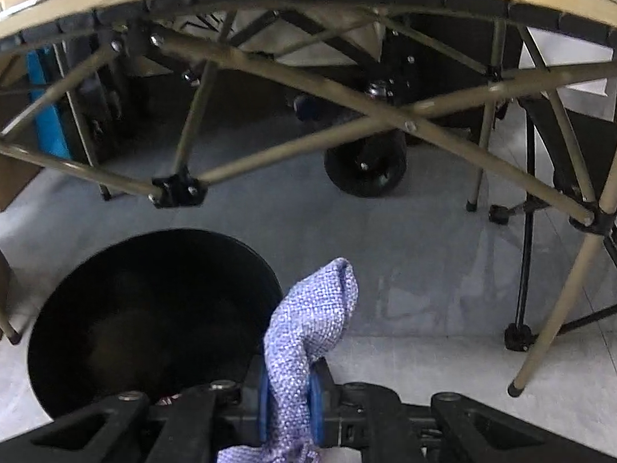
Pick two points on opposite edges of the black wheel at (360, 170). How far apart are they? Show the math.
Actual size ≈ 16.1 cm
Endpoints: (330, 179), (406, 158)
Size in the image = √((406 - 330)² + (179 - 158)²) = 79 px
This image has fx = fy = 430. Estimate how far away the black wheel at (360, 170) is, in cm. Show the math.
Distance from the camera = focal length × actual size / size in the image = 430 × 16.1 / 79 = 87.6 cm
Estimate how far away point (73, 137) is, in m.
1.005
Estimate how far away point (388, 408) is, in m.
0.084
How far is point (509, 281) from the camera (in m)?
0.687
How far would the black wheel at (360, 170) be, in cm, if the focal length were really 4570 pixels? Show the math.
Distance from the camera = focal length × actual size / size in the image = 4570 × 16.1 / 79 = 931.4 cm
